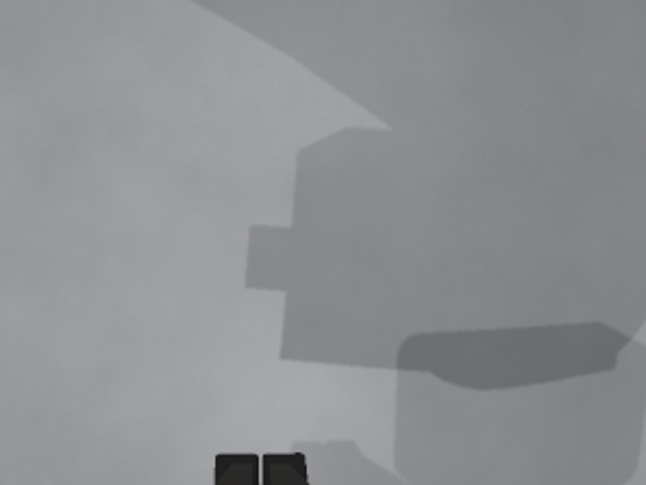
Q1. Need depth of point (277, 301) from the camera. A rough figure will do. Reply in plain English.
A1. The depth is 21 centimetres.

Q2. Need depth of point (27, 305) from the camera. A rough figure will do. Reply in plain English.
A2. The depth is 21 centimetres.

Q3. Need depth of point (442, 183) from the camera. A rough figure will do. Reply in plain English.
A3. The depth is 20 centimetres.

